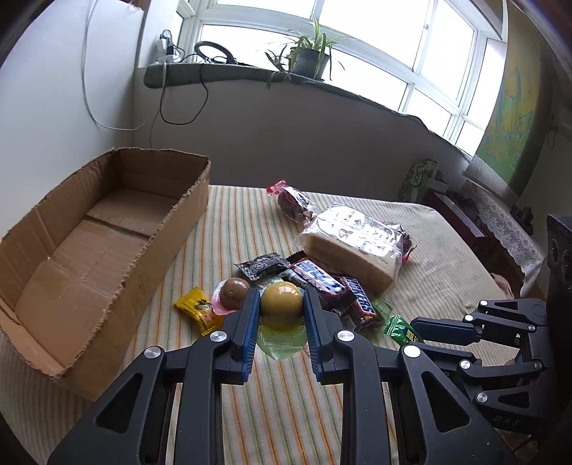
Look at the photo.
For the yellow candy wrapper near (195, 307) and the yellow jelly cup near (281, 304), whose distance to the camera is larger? The yellow candy wrapper, it's more distant.
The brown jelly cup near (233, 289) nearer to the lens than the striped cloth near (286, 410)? No.
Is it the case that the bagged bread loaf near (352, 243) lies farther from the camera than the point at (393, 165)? No.
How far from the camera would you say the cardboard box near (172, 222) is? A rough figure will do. 16 cm or so.
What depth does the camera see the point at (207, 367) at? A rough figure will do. It's about 6 cm away.
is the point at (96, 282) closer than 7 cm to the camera No.
